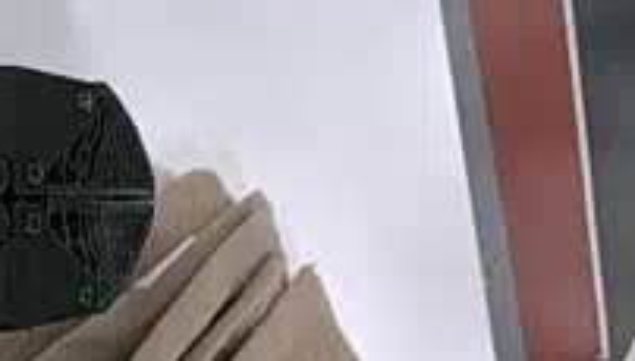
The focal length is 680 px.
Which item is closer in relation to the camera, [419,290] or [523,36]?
[419,290]

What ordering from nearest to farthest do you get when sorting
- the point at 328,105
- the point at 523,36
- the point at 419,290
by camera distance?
1. the point at 328,105
2. the point at 419,290
3. the point at 523,36

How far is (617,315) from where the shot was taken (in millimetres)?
3676

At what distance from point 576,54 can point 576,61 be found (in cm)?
2.8

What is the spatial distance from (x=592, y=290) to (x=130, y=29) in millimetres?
3396

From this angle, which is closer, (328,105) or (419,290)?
(328,105)

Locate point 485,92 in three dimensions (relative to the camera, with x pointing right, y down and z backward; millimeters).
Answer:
(575, -299, -2283)

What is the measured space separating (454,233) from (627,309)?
3.840m

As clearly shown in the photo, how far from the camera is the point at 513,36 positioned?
2.451 metres

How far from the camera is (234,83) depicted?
317 mm

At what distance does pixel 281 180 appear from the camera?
0.342m

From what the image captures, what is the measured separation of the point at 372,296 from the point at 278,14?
0.565ft

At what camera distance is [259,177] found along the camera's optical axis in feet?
1.087

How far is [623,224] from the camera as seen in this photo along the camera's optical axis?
3.682 metres

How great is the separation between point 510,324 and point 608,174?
1342mm

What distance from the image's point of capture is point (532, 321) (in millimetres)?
2688

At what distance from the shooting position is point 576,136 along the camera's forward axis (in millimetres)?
3013

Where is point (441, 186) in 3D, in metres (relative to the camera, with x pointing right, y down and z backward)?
(0.085, 0.004, -0.457)

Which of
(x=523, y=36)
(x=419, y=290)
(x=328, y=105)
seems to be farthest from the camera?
(x=523, y=36)

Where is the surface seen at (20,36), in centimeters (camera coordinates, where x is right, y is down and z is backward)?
(-10.0, -4.9, -24.3)

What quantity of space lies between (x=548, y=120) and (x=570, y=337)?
105.1 centimetres

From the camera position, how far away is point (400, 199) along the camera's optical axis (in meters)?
0.422
